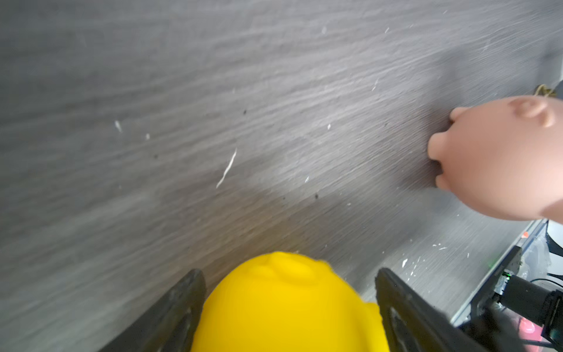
In the wrist camera view, aligning the jaws with the peach-pink piggy bank takes a move of 7.0 inches right and 1.1 inches up.
The camera sees the peach-pink piggy bank at a depth of 6.5 inches.
